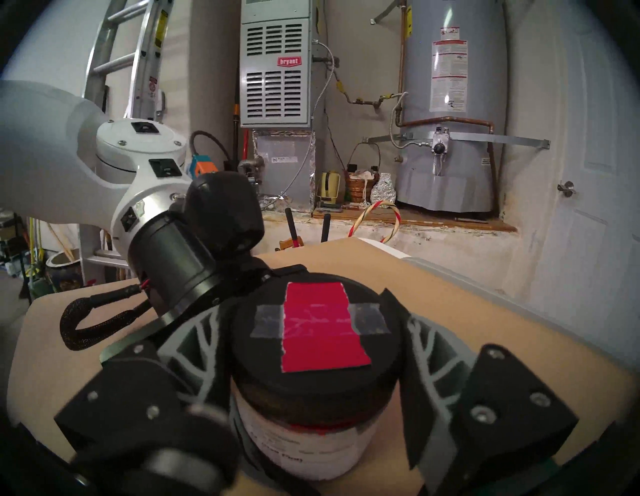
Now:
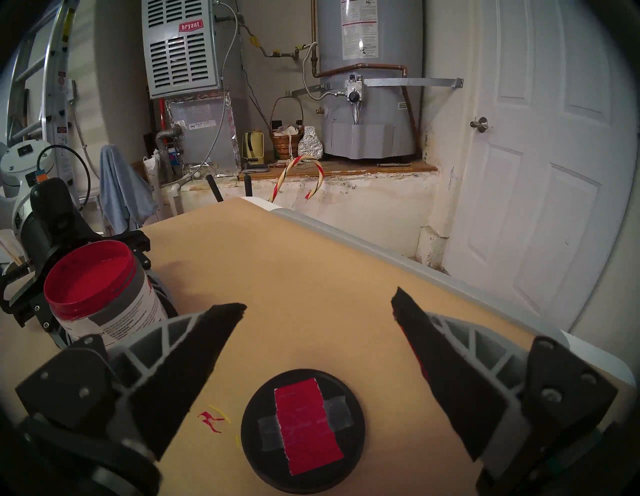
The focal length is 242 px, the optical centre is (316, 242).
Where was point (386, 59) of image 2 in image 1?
[473, 114]
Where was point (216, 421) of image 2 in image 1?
out of view
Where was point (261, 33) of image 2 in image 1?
[346, 80]
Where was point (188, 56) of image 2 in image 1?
[283, 91]
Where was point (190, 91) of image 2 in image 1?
[280, 126]
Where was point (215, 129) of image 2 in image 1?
[297, 165]
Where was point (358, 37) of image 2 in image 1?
[446, 90]
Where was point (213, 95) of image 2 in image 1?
[299, 132]
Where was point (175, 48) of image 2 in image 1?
[272, 81]
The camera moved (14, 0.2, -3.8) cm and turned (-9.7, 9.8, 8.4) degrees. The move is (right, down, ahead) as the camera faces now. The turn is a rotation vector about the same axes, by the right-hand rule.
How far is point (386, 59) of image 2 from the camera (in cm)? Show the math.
In image 1: (473, 114)
Lens distortion: too large to triangulate
Depth by eye ≈ 115.3 cm
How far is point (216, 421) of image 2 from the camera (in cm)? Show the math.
In image 1: out of view, so can't triangulate
Depth by eye ≈ 13.6 cm
